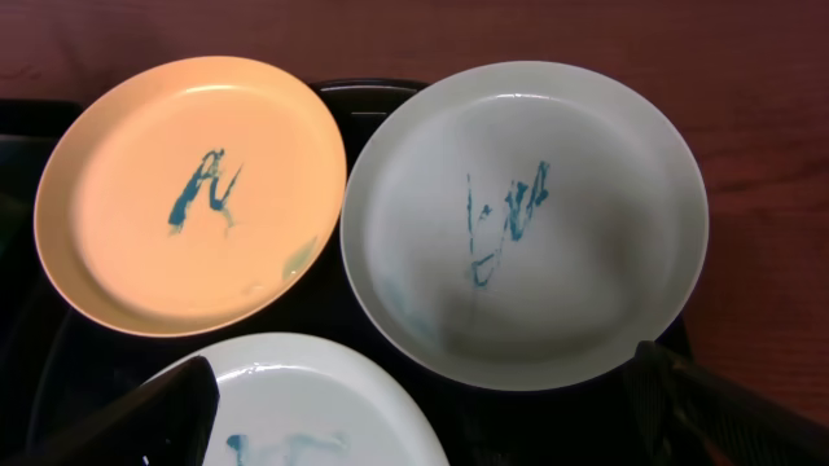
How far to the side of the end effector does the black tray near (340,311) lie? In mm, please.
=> Left 39 mm
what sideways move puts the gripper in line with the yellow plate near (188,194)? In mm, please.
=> Left 140 mm
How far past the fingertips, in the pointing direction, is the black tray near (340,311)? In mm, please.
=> About 119 mm
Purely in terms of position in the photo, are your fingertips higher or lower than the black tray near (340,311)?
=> Lower
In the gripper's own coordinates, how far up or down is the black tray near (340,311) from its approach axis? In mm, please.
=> Down 64 mm
